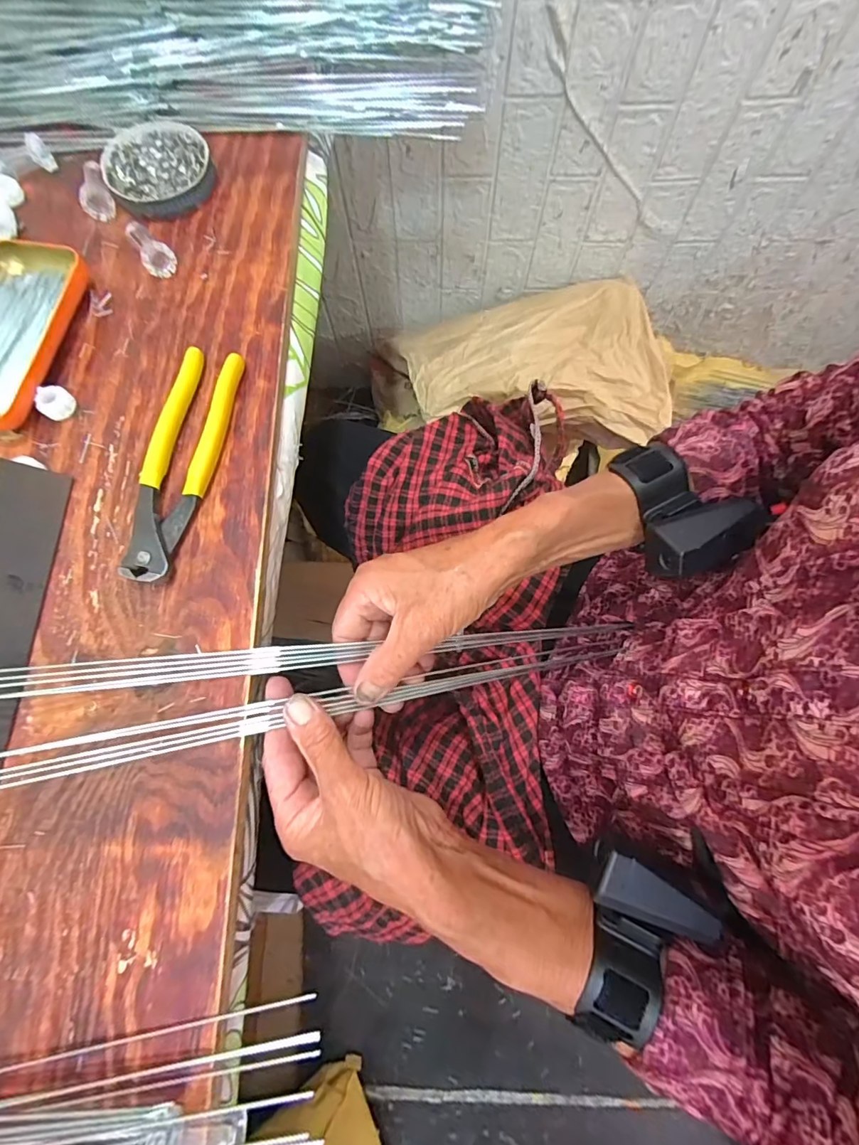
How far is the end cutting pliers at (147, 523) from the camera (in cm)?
31.4
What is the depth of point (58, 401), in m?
0.320
